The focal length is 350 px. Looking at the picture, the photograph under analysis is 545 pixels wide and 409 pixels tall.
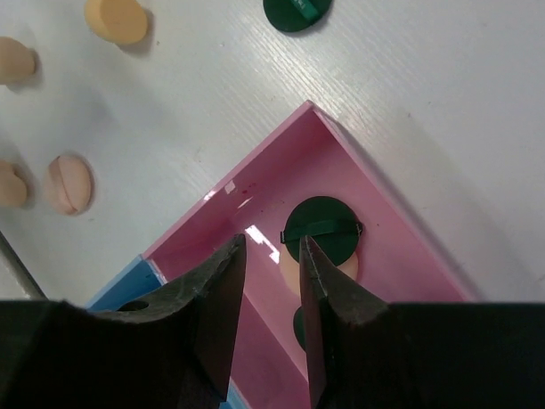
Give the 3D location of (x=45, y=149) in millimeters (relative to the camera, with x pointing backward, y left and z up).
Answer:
(-361, 231, 57)

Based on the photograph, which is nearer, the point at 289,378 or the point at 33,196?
the point at 289,378

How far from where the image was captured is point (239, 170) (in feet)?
0.659

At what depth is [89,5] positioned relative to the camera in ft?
0.915

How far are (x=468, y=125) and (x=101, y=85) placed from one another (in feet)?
1.028

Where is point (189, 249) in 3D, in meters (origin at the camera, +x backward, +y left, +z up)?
(-0.267, 0.063, -0.034)

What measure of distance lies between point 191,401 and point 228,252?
5.2 centimetres

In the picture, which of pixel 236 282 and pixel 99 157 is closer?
pixel 236 282

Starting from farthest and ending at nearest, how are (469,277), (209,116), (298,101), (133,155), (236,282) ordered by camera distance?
(133,155) > (209,116) > (298,101) > (469,277) > (236,282)

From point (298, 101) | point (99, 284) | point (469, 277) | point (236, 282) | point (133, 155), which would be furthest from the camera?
point (99, 284)

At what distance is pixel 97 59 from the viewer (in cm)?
32.7

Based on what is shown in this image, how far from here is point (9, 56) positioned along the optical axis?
1.086 ft

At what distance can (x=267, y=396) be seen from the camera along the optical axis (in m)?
0.237

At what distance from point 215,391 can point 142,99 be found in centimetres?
28.6

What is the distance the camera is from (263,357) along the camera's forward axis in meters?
0.260

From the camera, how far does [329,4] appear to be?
0.245 m

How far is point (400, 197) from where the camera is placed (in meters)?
0.243

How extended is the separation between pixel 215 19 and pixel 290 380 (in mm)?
291

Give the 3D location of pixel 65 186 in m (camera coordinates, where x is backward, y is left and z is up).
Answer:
(-0.339, 0.198, 0.017)

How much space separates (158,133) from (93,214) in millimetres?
109

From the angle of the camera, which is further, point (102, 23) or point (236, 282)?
point (102, 23)

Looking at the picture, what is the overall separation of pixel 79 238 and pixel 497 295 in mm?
368

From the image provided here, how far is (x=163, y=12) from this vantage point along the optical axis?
0.979ft
